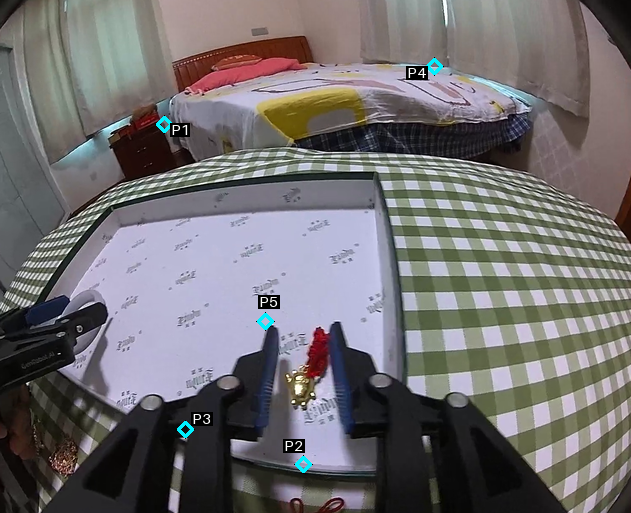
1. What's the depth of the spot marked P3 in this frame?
5.9 centimeters.
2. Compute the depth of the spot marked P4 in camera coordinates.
116.7 centimeters.
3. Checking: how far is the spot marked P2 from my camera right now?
9.1 centimeters.
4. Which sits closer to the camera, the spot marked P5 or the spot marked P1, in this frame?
The spot marked P5.
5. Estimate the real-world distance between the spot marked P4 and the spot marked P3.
186.0 centimeters.
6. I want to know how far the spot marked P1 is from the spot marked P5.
232.8 centimeters.
